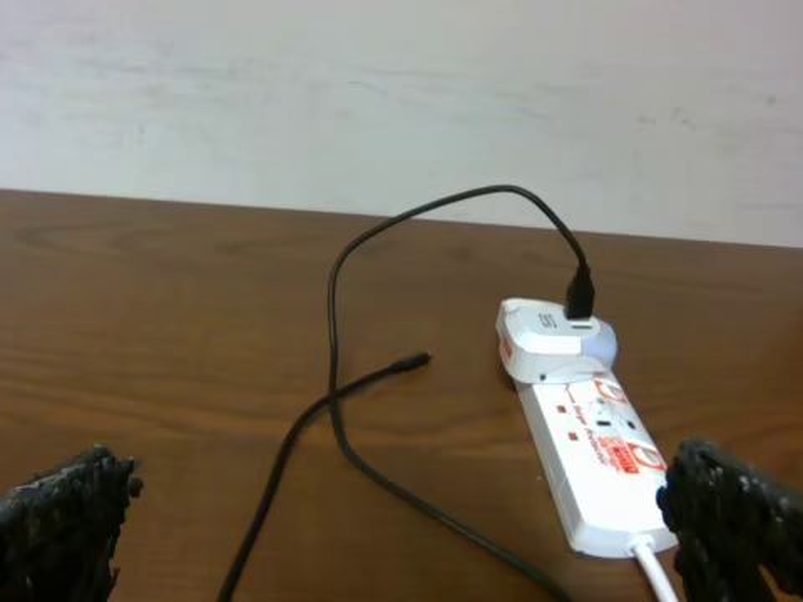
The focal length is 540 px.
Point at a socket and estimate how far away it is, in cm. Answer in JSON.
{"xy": [601, 455], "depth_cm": 29.4}
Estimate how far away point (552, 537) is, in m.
0.279
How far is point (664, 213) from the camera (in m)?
0.617
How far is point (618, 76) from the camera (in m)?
0.545
